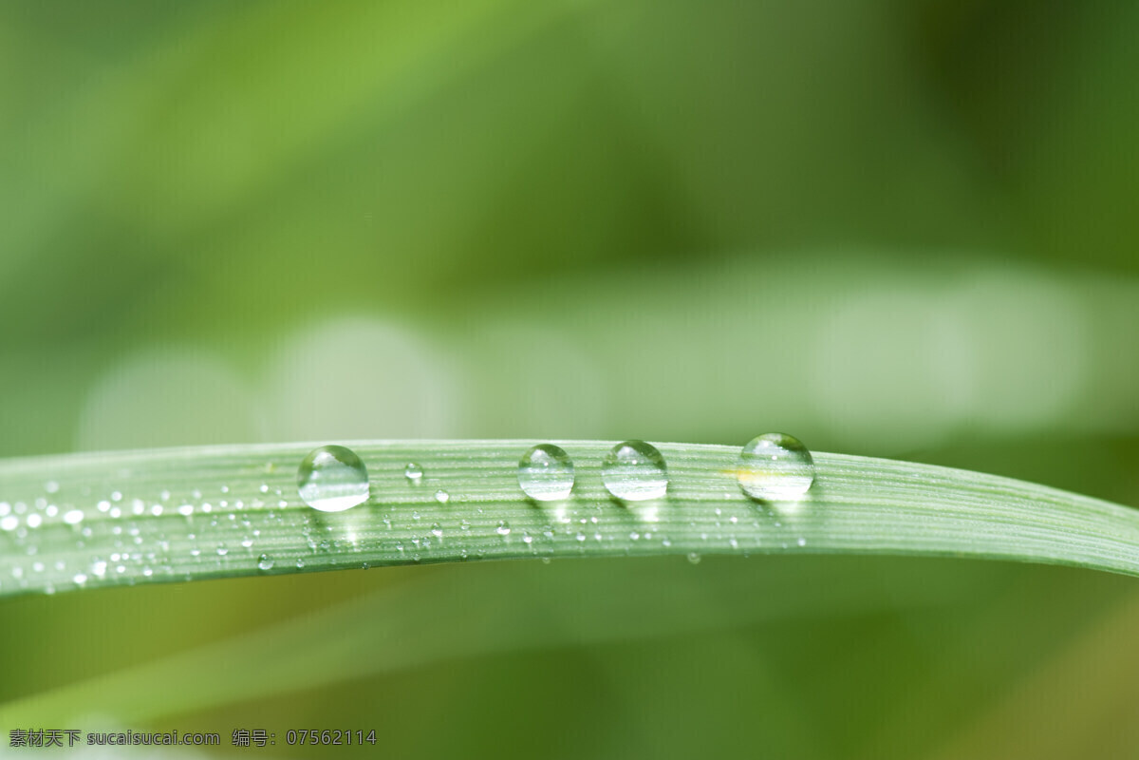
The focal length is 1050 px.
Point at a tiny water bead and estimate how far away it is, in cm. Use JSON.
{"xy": [774, 468], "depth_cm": 4.2}
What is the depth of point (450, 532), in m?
0.038
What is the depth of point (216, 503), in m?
0.037
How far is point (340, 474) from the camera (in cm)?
3.9
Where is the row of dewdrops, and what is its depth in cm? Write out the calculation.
Location: (557, 474)
Opposite edges: (297, 479), (812, 465)
Size in the image = sqrt((812 - 297)**2 + (479 - 465)**2) = 515 px
Actual size ~ 2.0 cm
Depth = focal length * actual size / size in the image = 1050 * 2.0 / 515 = 4.1 cm
